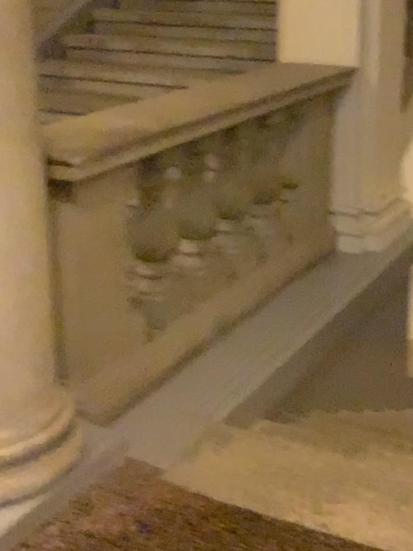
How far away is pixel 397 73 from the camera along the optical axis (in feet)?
14.3

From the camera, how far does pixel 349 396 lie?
4.47 metres

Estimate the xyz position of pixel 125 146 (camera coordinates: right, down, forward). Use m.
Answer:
(-0.25, -0.40, 2.85)

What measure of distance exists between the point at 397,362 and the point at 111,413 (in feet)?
7.19

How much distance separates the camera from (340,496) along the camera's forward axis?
97.7 inches

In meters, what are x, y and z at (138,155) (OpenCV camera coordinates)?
(-0.22, -0.38, 2.92)

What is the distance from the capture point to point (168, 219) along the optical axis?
3250 millimetres

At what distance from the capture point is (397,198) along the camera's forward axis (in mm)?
4617

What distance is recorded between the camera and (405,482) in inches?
102

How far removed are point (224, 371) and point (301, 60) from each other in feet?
5.53

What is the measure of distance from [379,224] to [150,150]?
5.92 feet

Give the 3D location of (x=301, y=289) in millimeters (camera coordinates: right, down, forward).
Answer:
(410, 57, 3974)

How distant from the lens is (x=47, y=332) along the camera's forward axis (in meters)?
2.67

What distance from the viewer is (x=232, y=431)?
2.88m

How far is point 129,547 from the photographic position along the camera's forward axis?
7.64 feet
